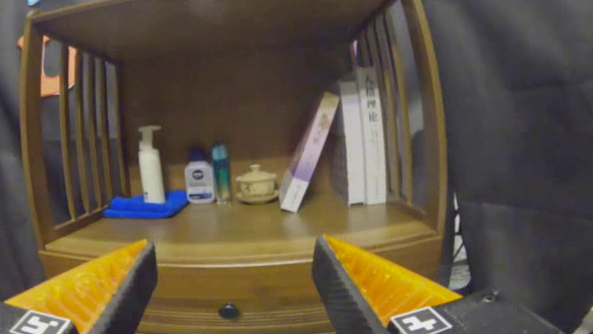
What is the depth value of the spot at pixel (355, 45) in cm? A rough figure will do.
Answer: about 66 centimeters
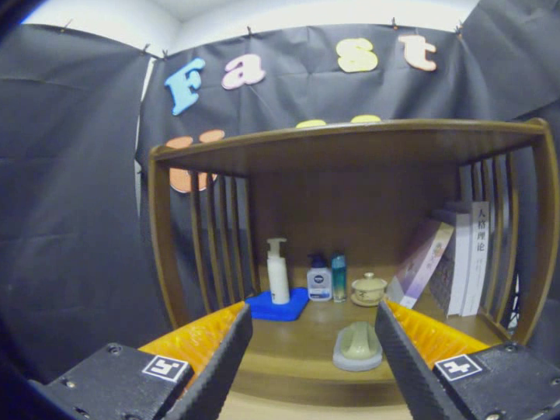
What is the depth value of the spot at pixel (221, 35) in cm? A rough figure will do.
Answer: about 116 centimeters
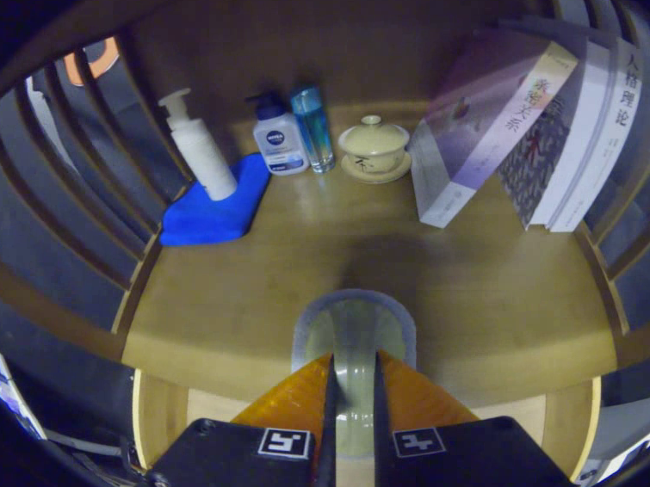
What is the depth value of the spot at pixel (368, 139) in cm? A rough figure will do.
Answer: about 29 centimeters
